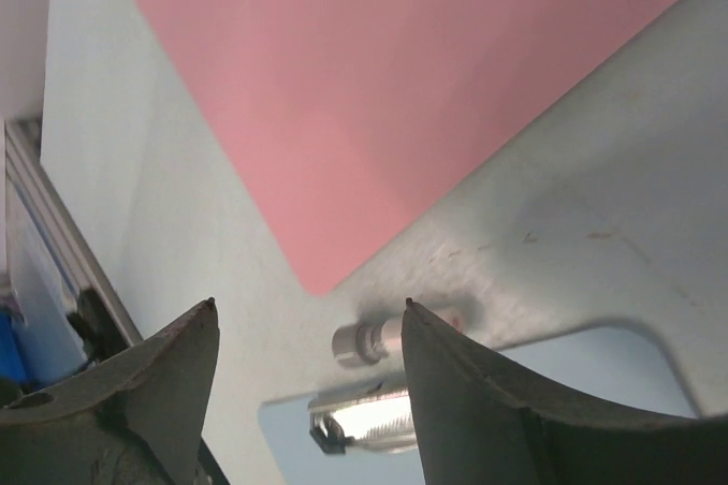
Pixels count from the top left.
The forward distance from the fingertips along the approach axis to the pen at (x=372, y=338) is 1.0 cm.
The Euclidean distance from the gripper fingertips to the blue clipboard at (x=597, y=370) is 8.9 cm.
The lateral offset of the pen at (x=372, y=338) from the gripper fingertips is 2.5 cm to the right.
